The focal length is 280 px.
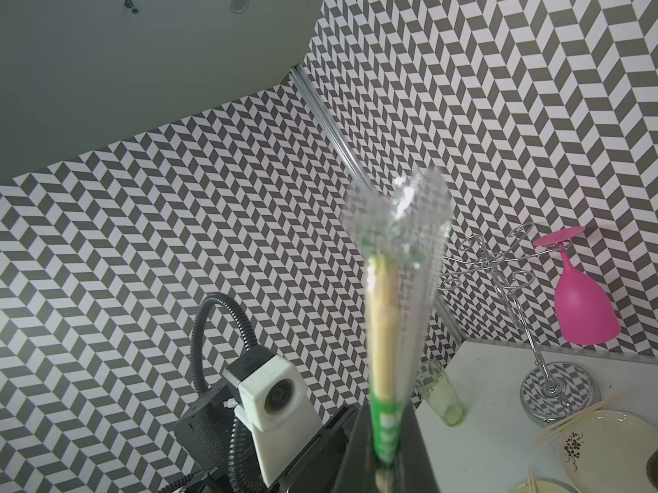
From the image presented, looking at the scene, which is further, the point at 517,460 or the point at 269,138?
the point at 269,138

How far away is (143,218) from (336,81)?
0.542m

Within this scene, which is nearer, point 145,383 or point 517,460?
point 517,460

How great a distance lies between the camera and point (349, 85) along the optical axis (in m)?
0.707

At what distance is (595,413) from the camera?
40.8 cm

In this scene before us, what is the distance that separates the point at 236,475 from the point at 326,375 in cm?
54.7

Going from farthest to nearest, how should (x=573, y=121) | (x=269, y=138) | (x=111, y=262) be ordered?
(x=269, y=138)
(x=111, y=262)
(x=573, y=121)

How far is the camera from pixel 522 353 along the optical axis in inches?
25.11

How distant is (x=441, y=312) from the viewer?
32.27 inches

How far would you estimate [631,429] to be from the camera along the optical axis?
35.7 centimetres

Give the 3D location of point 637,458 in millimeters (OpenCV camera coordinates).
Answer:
(460, 297, 328)

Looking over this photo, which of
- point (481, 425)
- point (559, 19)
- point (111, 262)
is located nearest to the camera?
point (559, 19)

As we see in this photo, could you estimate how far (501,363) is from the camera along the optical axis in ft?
2.173

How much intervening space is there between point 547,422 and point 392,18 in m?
0.781

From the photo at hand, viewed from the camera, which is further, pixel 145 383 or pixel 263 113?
pixel 263 113

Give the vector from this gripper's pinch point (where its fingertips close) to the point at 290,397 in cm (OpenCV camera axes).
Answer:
(-4.0, 3.7, 8.9)

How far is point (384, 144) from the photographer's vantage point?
28.12 inches

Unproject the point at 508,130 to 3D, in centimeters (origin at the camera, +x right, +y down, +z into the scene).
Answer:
(31.3, -18.8, 44.3)

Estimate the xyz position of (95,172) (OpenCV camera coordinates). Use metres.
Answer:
(-0.461, -0.136, 0.648)

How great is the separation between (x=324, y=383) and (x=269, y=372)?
0.593 m

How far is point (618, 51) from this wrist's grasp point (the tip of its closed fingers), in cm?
48.1

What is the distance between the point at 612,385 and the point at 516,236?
0.314 meters

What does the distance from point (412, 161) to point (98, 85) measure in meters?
0.585

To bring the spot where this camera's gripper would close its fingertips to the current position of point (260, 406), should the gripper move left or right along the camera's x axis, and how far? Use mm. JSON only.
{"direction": "left", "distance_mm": 55}

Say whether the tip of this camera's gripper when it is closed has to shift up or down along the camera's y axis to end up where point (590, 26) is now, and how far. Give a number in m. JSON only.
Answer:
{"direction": "up", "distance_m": 0.313}

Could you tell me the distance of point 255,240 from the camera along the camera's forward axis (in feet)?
2.358

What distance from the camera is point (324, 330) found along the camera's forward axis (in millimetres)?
731
